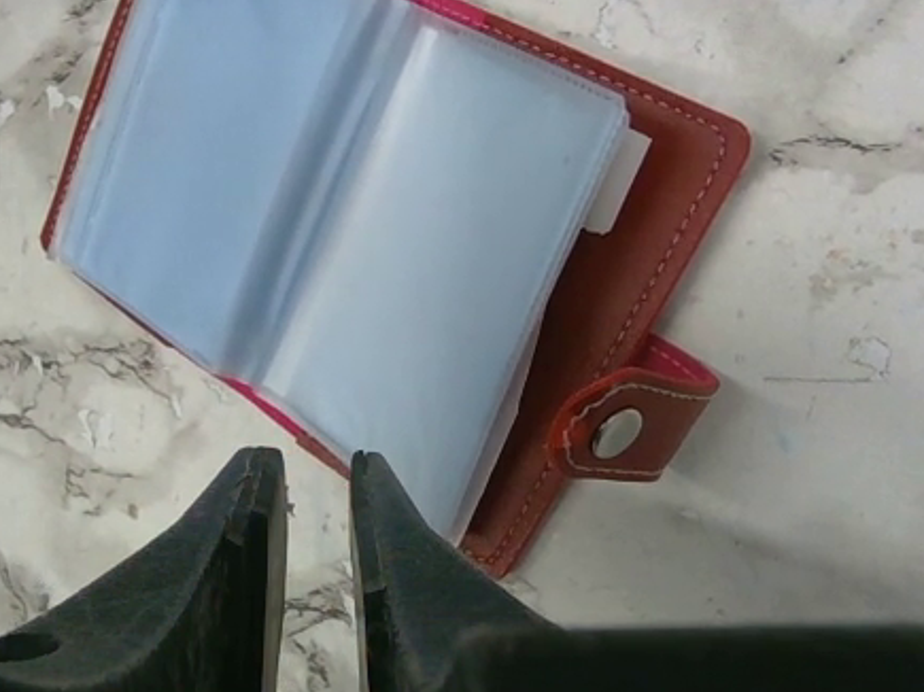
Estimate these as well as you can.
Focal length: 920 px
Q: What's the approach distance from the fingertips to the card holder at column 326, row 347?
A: 53 millimetres.
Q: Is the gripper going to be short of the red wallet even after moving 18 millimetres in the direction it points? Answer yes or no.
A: No.
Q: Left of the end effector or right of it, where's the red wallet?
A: Right.
